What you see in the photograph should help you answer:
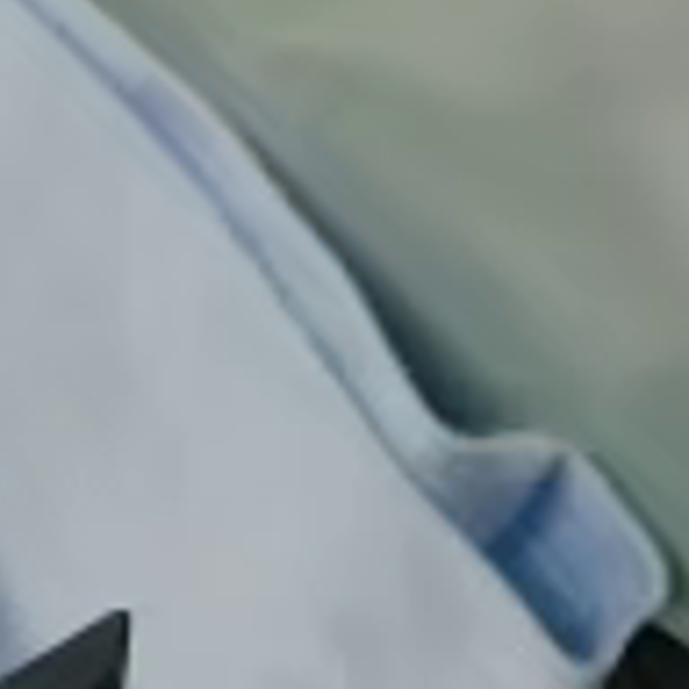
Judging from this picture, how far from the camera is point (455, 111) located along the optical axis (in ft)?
0.575

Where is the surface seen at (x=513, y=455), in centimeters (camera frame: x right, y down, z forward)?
(1.9, 1.3, 18.8)

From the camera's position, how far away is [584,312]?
0.578ft

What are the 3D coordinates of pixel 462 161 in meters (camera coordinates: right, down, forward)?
(0.013, -0.020, 0.178)

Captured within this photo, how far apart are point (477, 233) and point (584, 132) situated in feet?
0.065

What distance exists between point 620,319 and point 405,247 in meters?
0.028

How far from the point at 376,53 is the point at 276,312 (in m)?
0.041

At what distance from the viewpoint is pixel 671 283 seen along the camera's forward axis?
167mm

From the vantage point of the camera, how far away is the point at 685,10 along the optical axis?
0.153 meters

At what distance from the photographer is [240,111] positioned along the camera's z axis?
0.642 ft

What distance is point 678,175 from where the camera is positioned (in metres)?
0.161

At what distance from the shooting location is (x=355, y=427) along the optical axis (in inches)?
8.06

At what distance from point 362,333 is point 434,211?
20 millimetres

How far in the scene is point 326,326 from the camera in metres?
0.200

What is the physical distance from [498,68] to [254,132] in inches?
1.48

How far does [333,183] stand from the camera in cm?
19.1

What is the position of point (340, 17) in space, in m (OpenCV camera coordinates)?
(0.000, -0.036, 0.180)
